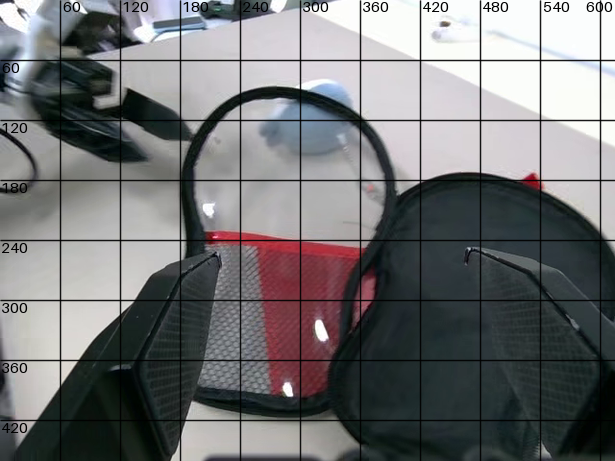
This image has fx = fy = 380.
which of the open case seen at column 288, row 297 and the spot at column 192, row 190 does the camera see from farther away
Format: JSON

{"estimate": "spot at column 192, row 190"}

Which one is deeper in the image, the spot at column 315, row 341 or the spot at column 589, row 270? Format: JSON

{"estimate": "spot at column 589, row 270"}

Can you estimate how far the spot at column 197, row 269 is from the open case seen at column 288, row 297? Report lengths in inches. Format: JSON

{"estimate_in": 7.2}

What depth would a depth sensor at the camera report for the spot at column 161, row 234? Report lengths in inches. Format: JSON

{"estimate_in": 12.1}

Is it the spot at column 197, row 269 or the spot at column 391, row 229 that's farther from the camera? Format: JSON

{"estimate": "spot at column 391, row 229"}

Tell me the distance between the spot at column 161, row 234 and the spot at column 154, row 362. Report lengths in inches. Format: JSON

{"estimate_in": 10.3}

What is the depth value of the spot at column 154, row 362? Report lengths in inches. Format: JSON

{"estimate_in": 2.5}

